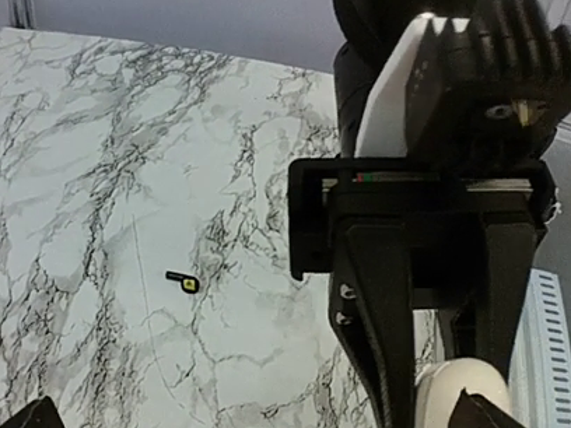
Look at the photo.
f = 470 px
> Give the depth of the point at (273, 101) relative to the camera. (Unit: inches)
Around 23.4 inches.
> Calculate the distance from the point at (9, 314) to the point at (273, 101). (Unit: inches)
Around 15.8 inches.
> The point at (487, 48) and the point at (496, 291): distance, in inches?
Around 3.2 inches.
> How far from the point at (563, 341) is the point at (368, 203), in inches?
Around 14.9 inches.
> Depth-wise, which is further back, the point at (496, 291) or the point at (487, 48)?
The point at (496, 291).
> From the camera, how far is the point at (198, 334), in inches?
Around 14.4 inches.
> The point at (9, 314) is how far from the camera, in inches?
Around 13.6 inches.
